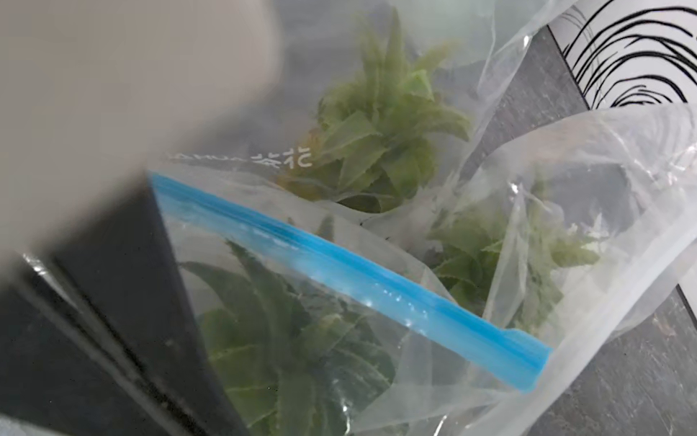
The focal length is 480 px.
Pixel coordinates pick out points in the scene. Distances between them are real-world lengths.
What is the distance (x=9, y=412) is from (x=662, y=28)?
70.3cm

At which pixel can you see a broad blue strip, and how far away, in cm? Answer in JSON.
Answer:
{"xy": [353, 282], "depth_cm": 14.9}

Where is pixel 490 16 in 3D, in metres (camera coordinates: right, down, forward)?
(0.071, -0.091, 0.237)

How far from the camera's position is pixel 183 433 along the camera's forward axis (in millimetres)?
92

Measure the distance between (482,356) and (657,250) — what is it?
121 millimetres

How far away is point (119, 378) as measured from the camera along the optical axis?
3.27 inches

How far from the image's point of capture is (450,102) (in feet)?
0.890

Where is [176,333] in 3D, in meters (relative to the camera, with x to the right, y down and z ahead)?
(-0.029, 0.019, 0.088)

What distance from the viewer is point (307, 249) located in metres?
0.156

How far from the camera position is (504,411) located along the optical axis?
15.8cm

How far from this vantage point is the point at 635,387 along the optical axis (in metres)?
0.477

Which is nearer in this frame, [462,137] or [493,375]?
[493,375]

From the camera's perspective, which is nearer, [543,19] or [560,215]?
[560,215]

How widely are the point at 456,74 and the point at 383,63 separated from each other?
0.136 feet

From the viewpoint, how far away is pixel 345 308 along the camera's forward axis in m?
0.155

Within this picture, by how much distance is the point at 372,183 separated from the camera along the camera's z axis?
281mm

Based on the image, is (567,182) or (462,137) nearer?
(567,182)

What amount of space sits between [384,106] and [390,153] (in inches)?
1.00
